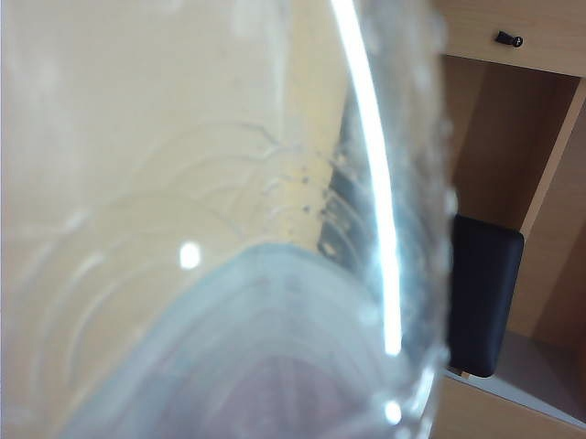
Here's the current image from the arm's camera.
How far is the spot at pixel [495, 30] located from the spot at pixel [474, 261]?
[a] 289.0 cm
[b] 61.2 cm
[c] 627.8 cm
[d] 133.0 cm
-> b
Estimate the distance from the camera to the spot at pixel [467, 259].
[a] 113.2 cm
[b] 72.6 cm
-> a
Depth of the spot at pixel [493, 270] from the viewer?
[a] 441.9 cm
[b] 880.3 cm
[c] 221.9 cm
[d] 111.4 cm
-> d
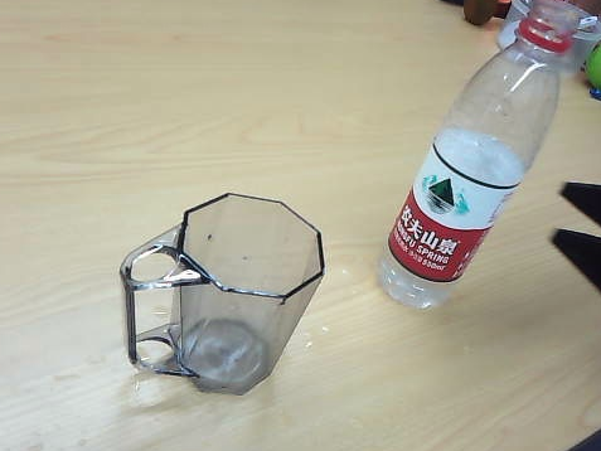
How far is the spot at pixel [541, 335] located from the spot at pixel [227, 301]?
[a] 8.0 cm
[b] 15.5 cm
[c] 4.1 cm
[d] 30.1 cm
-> d
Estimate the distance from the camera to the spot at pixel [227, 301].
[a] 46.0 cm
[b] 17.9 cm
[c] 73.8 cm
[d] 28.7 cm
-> d
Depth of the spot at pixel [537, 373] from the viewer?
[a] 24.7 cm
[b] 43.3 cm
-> b
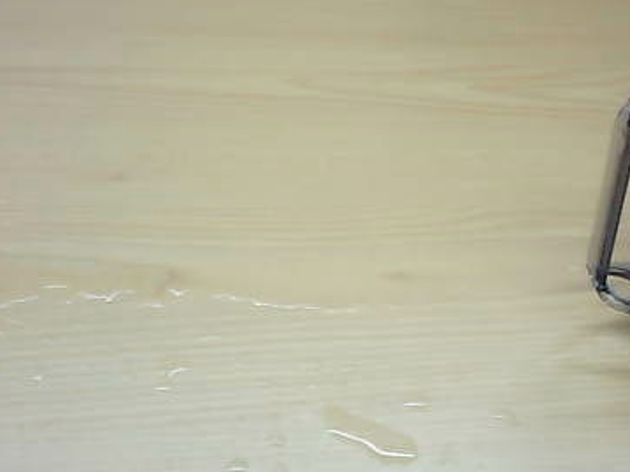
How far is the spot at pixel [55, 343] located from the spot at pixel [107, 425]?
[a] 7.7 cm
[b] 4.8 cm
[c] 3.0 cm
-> b
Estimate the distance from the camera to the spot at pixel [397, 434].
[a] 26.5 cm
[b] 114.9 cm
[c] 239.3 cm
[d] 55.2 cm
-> a
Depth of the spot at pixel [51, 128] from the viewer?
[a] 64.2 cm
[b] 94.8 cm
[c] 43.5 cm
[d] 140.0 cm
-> c
